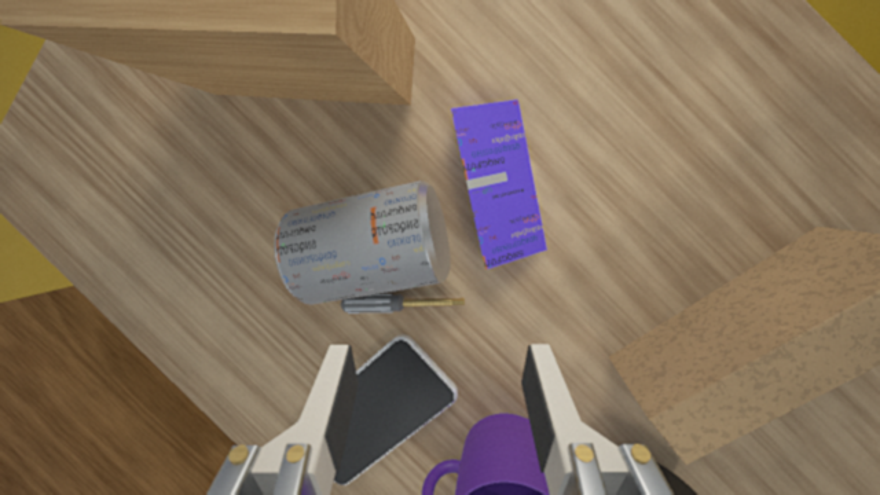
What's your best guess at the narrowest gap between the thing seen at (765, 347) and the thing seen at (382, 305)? 0.123 meters.
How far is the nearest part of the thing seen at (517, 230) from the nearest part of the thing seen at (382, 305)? 0.034 meters.
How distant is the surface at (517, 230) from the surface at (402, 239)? 0.097 meters.
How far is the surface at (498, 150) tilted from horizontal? 31°.
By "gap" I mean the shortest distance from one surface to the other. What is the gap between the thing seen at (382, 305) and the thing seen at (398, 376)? 0.023 meters.
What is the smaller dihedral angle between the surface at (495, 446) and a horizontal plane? 88°.
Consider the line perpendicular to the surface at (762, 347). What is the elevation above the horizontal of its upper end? 1°.
